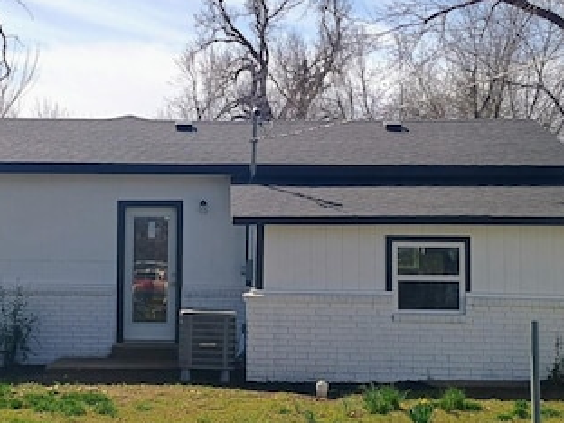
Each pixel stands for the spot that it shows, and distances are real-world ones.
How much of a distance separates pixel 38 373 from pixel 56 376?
2.35 ft

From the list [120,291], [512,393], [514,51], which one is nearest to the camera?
[512,393]

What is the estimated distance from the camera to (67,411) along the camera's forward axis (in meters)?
9.36

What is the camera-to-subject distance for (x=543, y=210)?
41.9 ft

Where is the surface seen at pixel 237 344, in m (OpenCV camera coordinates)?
(-0.68, 2.01, 13.55)

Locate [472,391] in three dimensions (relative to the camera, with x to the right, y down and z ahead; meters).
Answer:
(2.45, 2.34, 12.00)

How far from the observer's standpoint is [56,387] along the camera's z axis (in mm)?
11360

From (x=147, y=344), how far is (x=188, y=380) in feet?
7.42

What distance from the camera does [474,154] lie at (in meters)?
15.2

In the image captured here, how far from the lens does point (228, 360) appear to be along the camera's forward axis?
12.3m

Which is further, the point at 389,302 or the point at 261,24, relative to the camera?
the point at 261,24

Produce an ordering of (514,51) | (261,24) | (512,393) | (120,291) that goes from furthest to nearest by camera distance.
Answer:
1. (261,24)
2. (514,51)
3. (120,291)
4. (512,393)

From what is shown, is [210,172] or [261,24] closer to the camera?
[210,172]

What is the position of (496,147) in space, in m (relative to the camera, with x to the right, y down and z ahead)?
(3.58, -1.08, 15.60)

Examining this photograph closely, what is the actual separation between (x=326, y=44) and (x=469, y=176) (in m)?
24.4

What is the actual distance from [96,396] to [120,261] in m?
4.18

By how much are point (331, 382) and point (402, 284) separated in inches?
65.1

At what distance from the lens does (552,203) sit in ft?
43.0

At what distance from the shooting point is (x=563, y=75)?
1778cm

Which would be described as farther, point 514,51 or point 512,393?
point 514,51

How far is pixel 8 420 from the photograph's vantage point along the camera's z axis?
877 centimetres

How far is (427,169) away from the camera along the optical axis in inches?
577

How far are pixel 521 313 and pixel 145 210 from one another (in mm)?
5897
